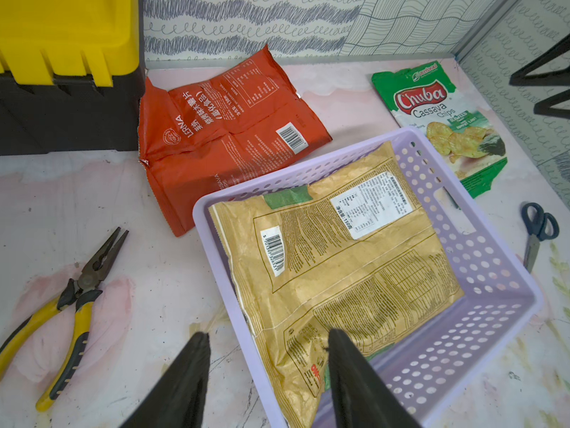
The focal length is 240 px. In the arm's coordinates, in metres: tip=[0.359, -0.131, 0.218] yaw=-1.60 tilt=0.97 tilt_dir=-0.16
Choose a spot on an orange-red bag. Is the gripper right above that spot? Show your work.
Orange-red bag: pixel (222, 130)
Spot straight below the gripper: (243, 343)
Error right in the picture: about -0.039 m
Error up in the picture: about 0.252 m
Picture right, in the arm's axes = (cos(yaw), sin(yaw)) = (cos(-1.60), sin(-1.60)) = (-0.029, -1.000)
Picture up, in the arm's axes = (-sin(yaw), cos(yaw)) = (1.000, -0.029)
Move = error right * picture right + error up * picture up = -0.039 * (-0.029, -1.000) + 0.252 * (1.000, -0.029) = (0.253, 0.032) m
Goal = tip + move = (0.359, -0.131) + (0.253, 0.032) = (0.612, -0.099) m
Length of the move = sqrt(0.253^2 + 0.032^2) = 0.255 m
Lined up (within 0.02 m)? 0.255 >= 0.02, so no
